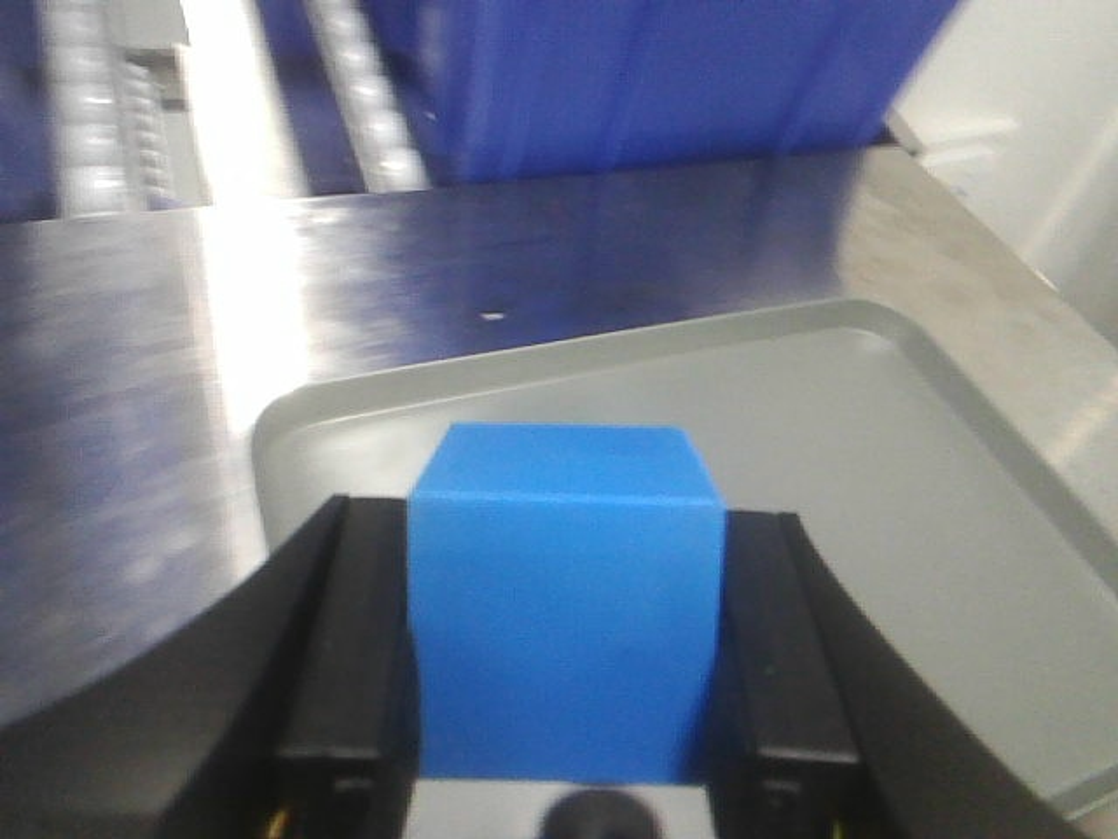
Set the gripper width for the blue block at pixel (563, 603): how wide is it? Close to 3.4 centimeters.
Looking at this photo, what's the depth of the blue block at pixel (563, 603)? Depth: 9.6 centimeters.
